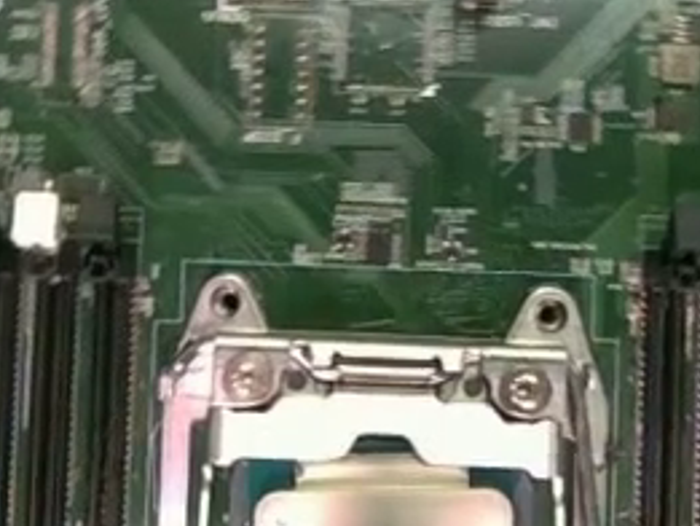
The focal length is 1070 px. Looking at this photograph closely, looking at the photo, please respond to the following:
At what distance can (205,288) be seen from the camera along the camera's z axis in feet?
0.604

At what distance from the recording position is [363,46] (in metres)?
0.186

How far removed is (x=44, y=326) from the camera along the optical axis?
0.596ft

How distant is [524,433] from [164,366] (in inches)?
2.43

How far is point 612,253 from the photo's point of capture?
186 mm

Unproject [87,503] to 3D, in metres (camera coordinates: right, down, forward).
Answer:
(-0.045, 0.041, 0.183)

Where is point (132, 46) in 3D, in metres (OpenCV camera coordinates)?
(-0.039, -0.038, 0.186)

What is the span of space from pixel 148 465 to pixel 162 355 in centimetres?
1.9

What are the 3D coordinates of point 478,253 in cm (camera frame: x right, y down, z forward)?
(2.2, -0.2, 18.6)

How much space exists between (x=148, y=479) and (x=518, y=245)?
7.5 centimetres

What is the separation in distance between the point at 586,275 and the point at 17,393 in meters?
0.100

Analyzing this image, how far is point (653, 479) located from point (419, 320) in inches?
1.86

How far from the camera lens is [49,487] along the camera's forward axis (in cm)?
18.2

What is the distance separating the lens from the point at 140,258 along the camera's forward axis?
18.5cm

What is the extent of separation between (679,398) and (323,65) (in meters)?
0.083

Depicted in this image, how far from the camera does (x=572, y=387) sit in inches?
7.18

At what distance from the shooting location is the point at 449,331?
186 mm

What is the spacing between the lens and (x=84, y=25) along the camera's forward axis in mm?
186
